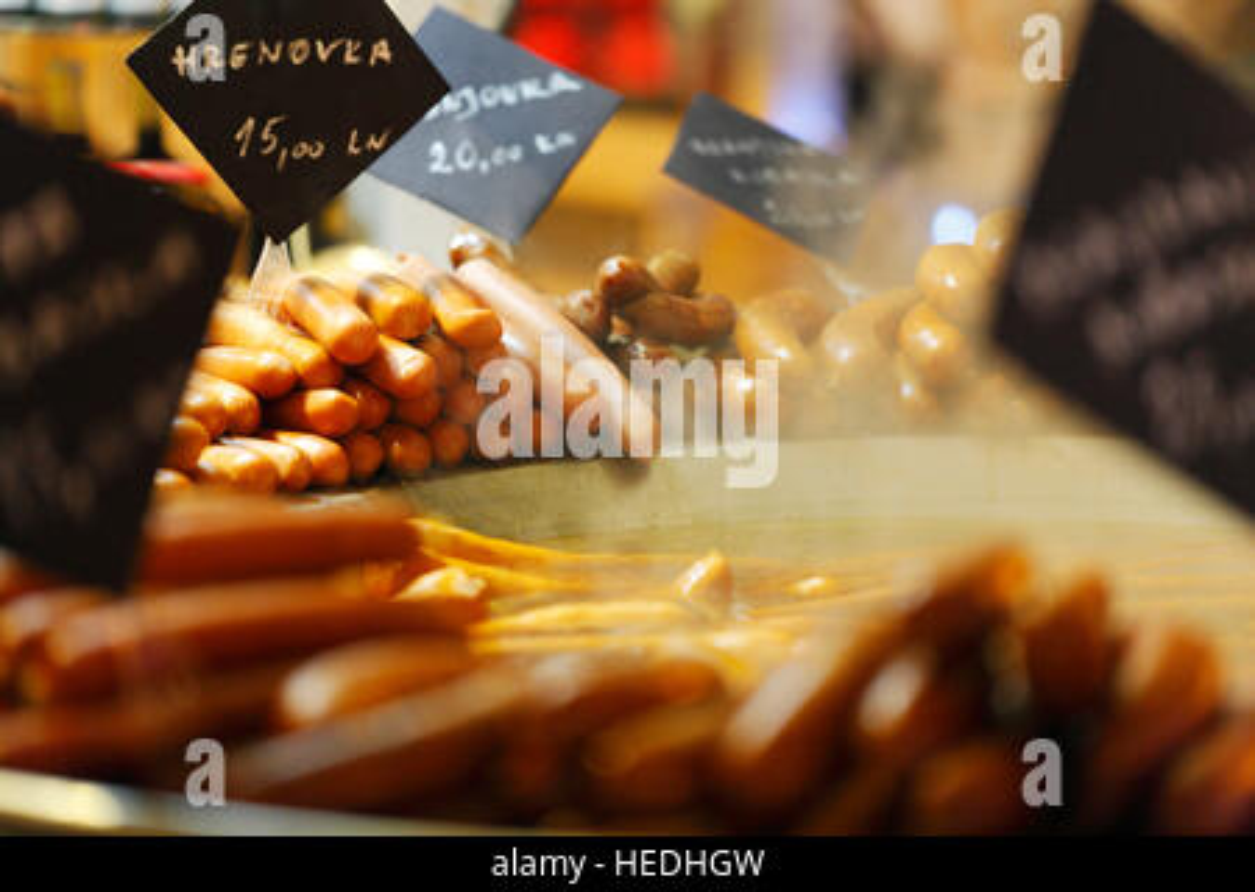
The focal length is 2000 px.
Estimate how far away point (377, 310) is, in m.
1.123
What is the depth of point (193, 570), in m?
0.728
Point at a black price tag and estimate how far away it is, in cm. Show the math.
Pixel: (768, 177)
Endpoints: (681, 126), (857, 224)
Size in the image = √((857 − 681)² + (224 − 126)²) = 201 px
Actual size ≈ 13.2 cm
Distance from the camera = focal length × actual size / size in the image = 2000 × 13.2 / 201 = 131.3 cm
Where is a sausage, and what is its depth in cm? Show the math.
Pixel: (213, 631)
Endpoints: (23, 670), (475, 603)
Size in the image = √((475 − 23)² + (670 − 603)²) = 457 px
Actual size ≈ 16.2 cm
Distance from the camera = focal length × actual size / size in the image = 2000 × 16.2 / 457 = 70.9 cm
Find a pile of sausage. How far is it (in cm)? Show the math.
Pixel: (333, 383)
Endpoints: (171, 436), (500, 330)
Size in the image = √((500 − 171)² + (436 − 330)²) = 346 px
Actual size ≈ 19.1 cm
Distance from the camera = focal length × actual size / size in the image = 2000 × 19.1 / 346 = 110.4 cm
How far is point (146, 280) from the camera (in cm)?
74.8
